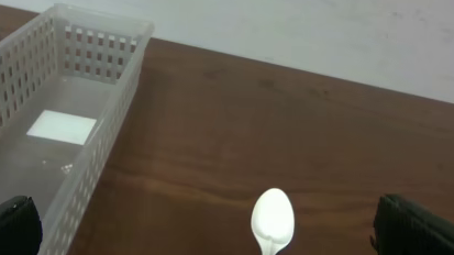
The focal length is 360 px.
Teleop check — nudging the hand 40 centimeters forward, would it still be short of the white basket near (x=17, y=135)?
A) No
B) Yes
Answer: A) No
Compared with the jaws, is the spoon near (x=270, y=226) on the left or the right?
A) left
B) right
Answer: B) right
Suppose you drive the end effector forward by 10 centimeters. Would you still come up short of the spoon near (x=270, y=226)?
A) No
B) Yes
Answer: B) Yes
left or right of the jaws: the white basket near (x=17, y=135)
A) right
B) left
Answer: B) left
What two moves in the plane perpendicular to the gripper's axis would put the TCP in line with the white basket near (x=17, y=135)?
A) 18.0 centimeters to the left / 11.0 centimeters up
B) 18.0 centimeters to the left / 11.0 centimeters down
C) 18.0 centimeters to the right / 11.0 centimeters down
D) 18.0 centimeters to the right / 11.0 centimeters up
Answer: B) 18.0 centimeters to the left / 11.0 centimeters down
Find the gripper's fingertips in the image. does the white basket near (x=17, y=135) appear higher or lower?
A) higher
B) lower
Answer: A) higher
